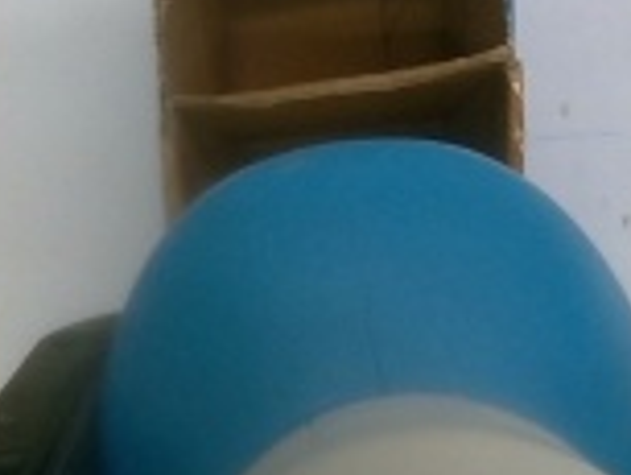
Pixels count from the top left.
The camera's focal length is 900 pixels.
Calculate the distance from pixel (150, 183) to pixel (534, 303).
(A) 21.5 cm (B) 37.4 cm
B
How much more distant than pixel (323, 340) is pixel (63, 167)?
(A) 36.8 cm (B) 19.6 cm (C) 10.4 cm
A
is pixel (356, 332) closer than 4 cm to the camera
(A) No (B) Yes
A
Check the photo: how much farther is pixel (150, 183) than pixel (534, 303)?
(A) 79.1 cm (B) 117.6 cm (C) 35.8 cm (D) 53.2 cm
C
I'd like the distance from the camera to pixel (484, 377).
(A) 11.4 cm (B) 7.7 cm
B
Depth estimate for pixel (402, 204), please.
(A) 16.9 cm (B) 4.8 cm (C) 9.0 cm
C
